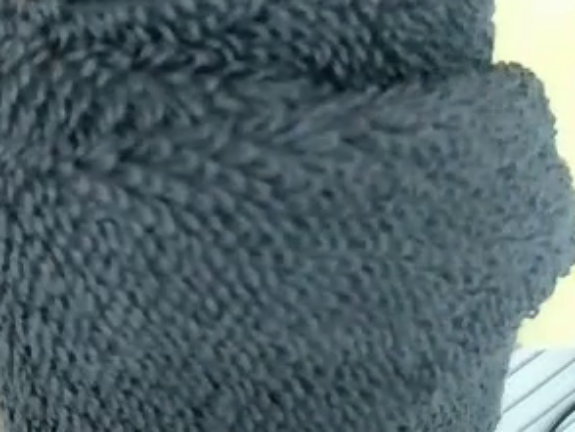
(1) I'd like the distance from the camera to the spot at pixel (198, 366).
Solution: The spot at pixel (198, 366) is at a depth of 63 millimetres.
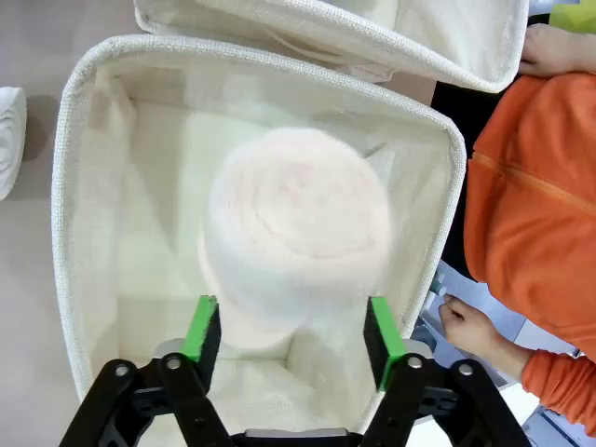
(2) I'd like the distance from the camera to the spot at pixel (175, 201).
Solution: The spot at pixel (175, 201) is at a depth of 250 millimetres.
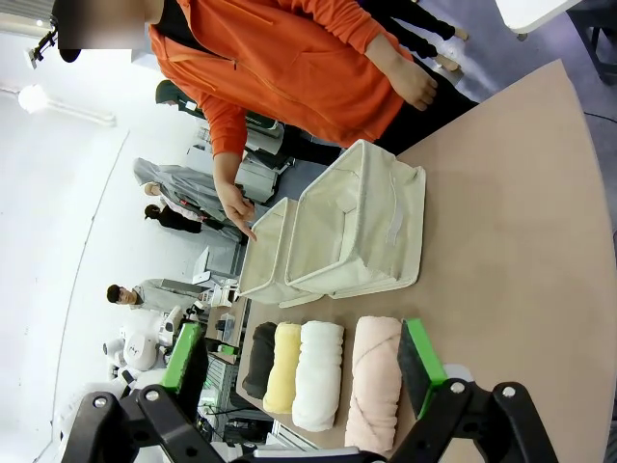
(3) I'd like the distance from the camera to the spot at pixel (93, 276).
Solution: The spot at pixel (93, 276) is at a depth of 4542 millimetres.
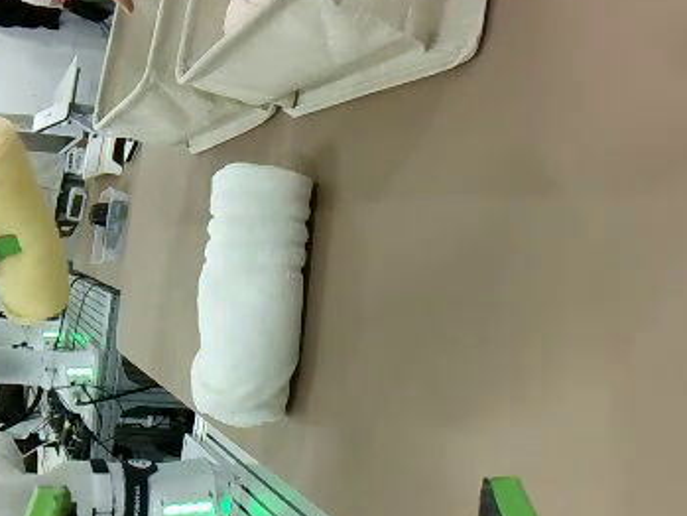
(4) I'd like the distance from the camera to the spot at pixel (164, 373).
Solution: The spot at pixel (164, 373) is at a depth of 894 millimetres.
